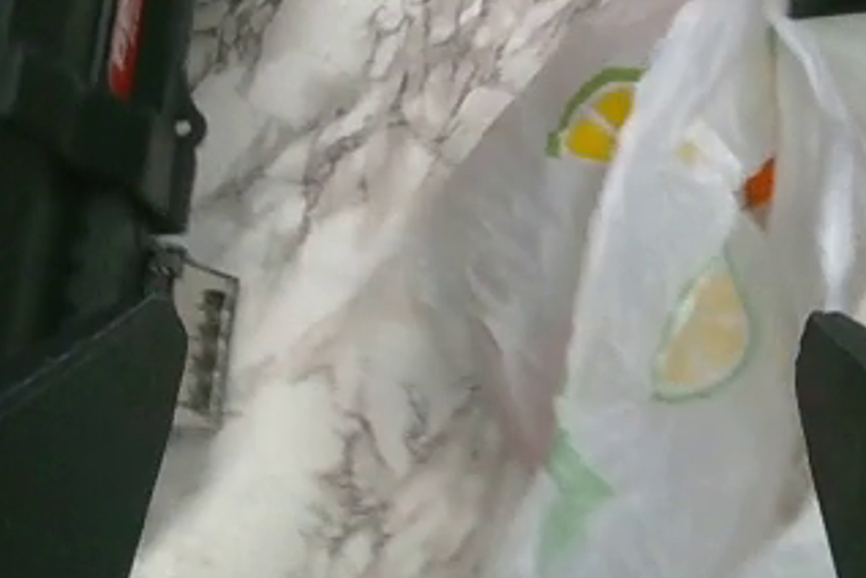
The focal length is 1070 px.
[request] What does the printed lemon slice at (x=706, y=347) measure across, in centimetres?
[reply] 3.0 cm
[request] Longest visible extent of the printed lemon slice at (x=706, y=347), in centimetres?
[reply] 4.5 cm
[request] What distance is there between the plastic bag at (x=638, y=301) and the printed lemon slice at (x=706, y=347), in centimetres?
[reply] 2.9 cm
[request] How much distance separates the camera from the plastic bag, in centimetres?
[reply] 35.4 cm
